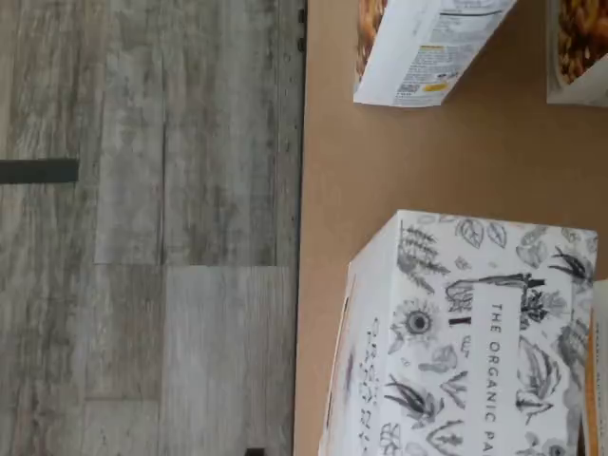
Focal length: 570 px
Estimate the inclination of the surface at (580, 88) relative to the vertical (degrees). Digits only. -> 1
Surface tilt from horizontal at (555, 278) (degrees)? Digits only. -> 5
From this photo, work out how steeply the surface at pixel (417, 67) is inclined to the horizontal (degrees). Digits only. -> 89
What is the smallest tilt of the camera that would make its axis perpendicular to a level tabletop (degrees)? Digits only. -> 9
